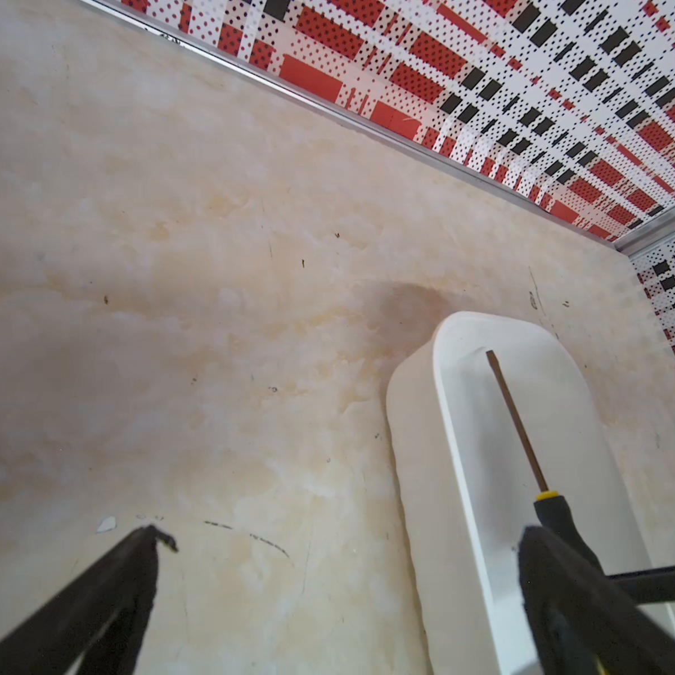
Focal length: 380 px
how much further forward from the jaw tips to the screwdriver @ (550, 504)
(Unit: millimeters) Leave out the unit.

96

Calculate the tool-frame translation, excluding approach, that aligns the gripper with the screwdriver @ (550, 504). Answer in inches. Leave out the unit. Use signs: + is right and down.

(+5.1, +3.9)

